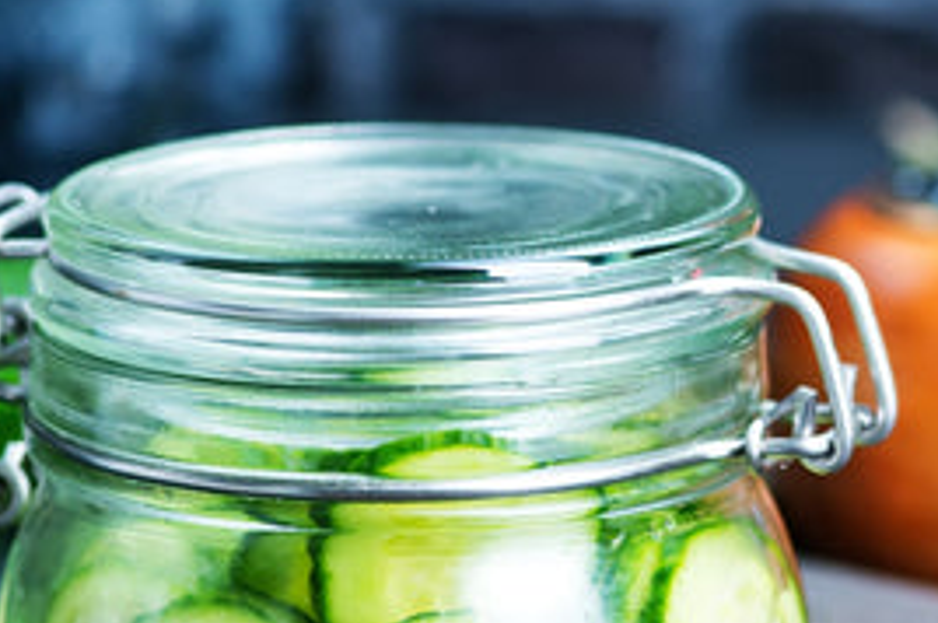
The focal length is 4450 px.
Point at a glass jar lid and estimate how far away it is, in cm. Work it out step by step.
Position in the image: (390, 218)
Opposite edges: (47, 225), (754, 204)
Size in the image = √((754 - 47)² + (225 - 204)²) = 707 px
Physical size ≈ 9.1 cm
Depth = focal length · physical size / size in the image = 4450 · 9.1 / 707 = 57.3 cm
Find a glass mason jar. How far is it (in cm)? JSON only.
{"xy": [393, 561], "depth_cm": 55.8}
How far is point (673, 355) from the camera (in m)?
0.576
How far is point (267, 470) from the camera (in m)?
0.559
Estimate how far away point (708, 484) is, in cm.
58.5
